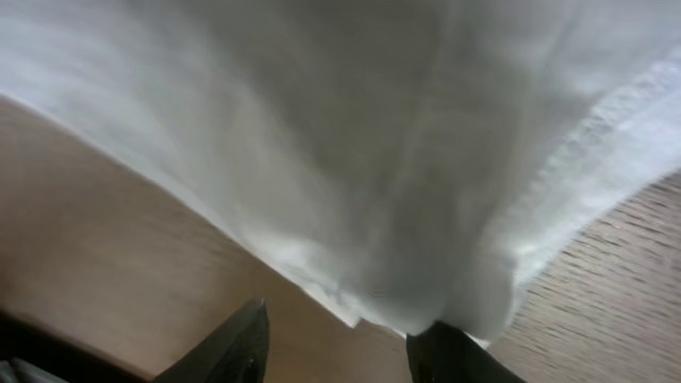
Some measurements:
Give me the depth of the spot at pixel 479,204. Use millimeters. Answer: Approximately 86 mm
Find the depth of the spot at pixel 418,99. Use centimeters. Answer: Approximately 7.8 cm
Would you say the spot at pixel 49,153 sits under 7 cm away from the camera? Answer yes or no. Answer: No
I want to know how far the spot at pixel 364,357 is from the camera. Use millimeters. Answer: Approximately 148 mm
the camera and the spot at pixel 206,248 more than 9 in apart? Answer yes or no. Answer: No
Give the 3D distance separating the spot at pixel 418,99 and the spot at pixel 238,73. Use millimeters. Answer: Approximately 46 mm
